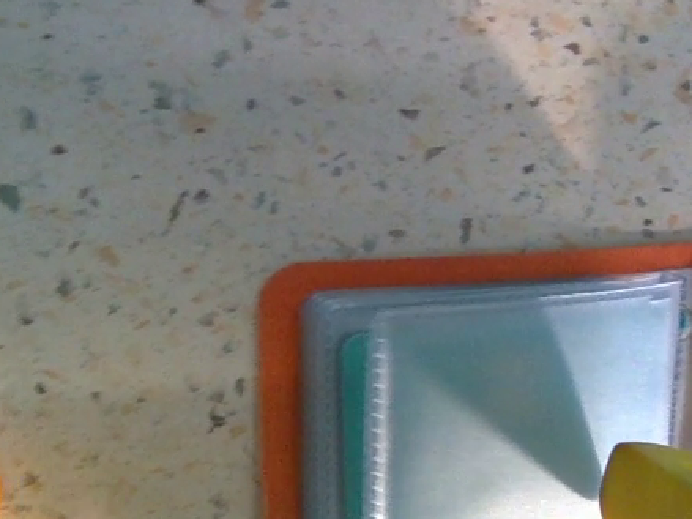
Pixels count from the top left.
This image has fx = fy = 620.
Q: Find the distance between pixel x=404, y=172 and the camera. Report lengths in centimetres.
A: Approx. 10.2 cm
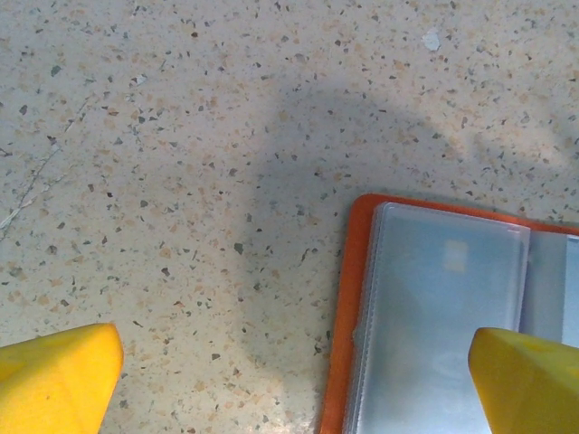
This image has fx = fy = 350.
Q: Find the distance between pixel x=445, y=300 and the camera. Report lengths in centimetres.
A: Approx. 12.1 cm
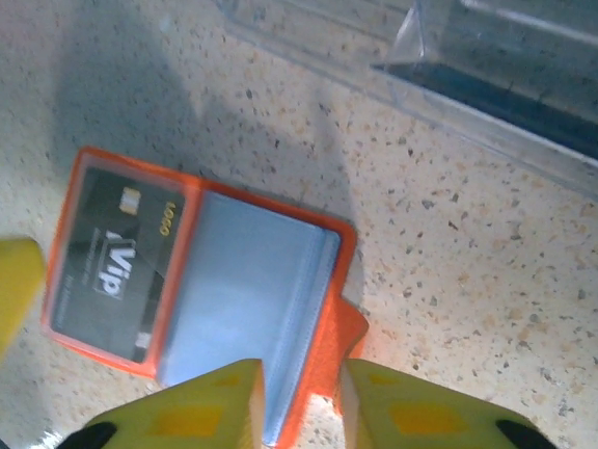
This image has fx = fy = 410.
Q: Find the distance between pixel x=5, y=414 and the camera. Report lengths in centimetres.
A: Approx. 26.7 cm
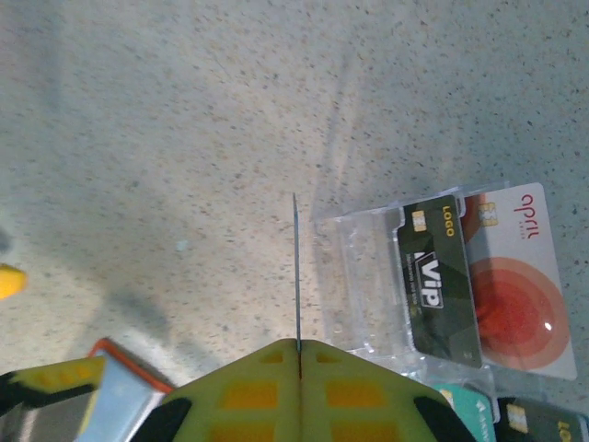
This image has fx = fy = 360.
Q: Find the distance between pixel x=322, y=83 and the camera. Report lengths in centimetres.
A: Approx. 28.1 cm
